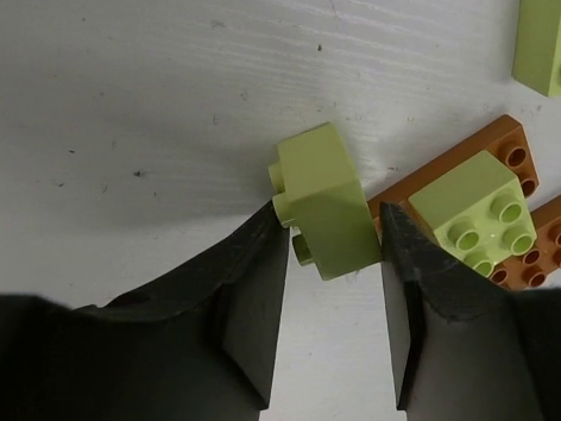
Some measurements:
Which direction, left or right, must x grow across the image so that the brown lego at (504,145) gets a smaller x than the pale yellow-green lego at (320,199)? Left
Which thirds line could the brown lego at (504,145) reach without crossing the centre of the frame: right or left? Right
